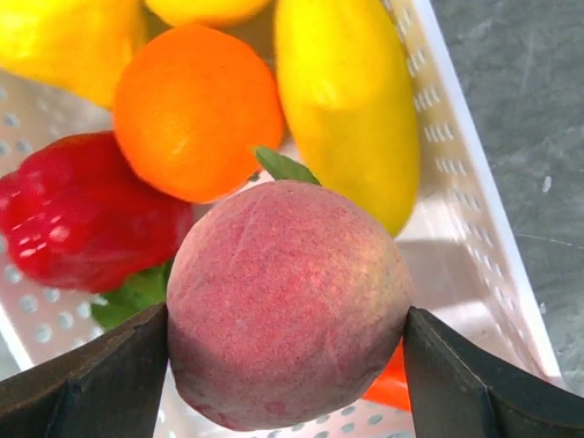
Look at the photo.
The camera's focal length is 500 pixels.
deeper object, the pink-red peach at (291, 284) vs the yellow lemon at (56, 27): yellow lemon
